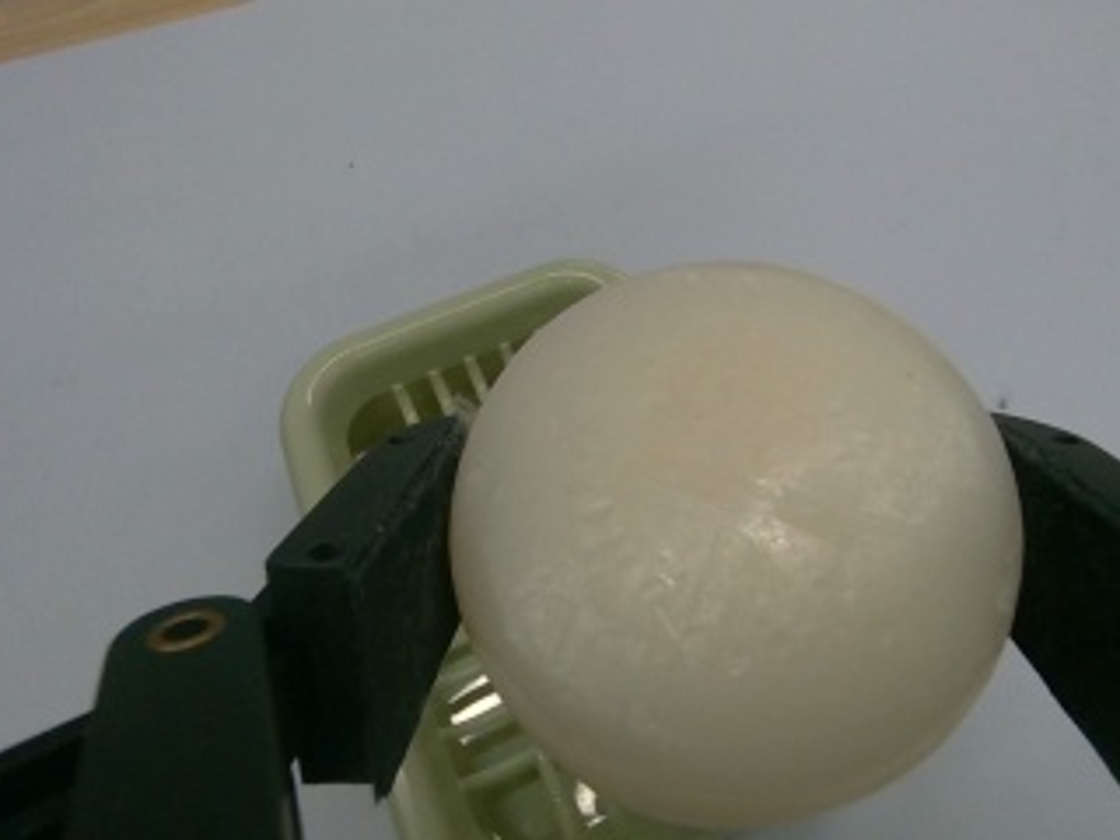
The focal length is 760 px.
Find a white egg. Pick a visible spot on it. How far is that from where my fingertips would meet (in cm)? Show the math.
Where the fingertips would meet: pixel (709, 463), depth ≈ 11.2 cm
White egg: pixel (736, 533), depth ≈ 7.2 cm
Forward = object depth - fingertip depth = 7.2 - 11.2 = -4.0 cm
Right of the fingertips ≈ -0.1 cm
Down from the fingertips ≈ 0.4 cm
Total distance = √(forward² + right² + down²) = √((-4.0)² + (-0.1)² + 0.4²) = 4.0 cm
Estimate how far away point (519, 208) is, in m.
0.22
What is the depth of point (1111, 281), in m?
0.21
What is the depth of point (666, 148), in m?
0.23
